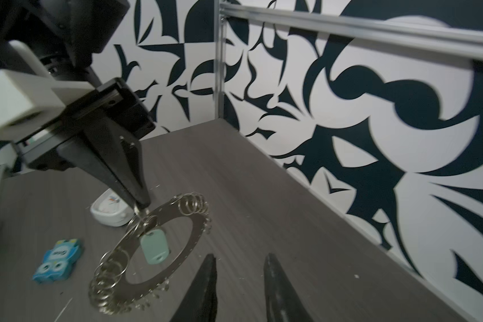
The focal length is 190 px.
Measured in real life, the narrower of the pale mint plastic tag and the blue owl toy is the pale mint plastic tag.
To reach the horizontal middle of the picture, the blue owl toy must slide right.
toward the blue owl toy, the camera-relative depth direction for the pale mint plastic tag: farther
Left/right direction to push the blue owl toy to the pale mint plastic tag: right.
